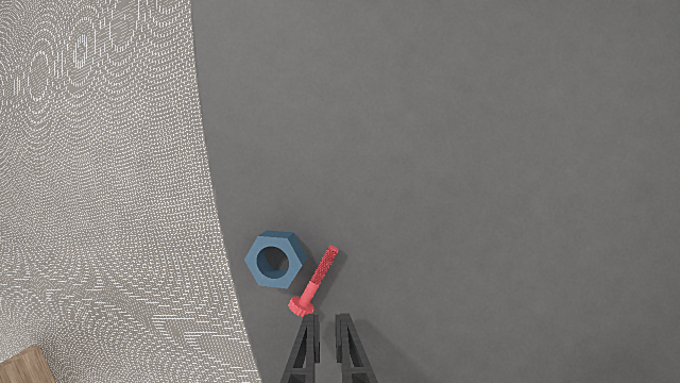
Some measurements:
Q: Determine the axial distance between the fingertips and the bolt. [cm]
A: about 0.6 cm
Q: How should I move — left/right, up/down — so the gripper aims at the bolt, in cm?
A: left: 0.8 cm; up: 0.6 cm
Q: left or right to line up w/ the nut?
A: left
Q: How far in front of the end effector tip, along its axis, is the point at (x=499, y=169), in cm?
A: about 1.9 cm
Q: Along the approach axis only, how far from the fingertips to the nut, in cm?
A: about 1.4 cm
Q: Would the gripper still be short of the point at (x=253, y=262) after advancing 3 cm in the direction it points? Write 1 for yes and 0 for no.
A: 0
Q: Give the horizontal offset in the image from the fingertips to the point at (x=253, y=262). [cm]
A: left: 2.7 cm
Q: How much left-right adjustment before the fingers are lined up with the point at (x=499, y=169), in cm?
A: right: 6.5 cm
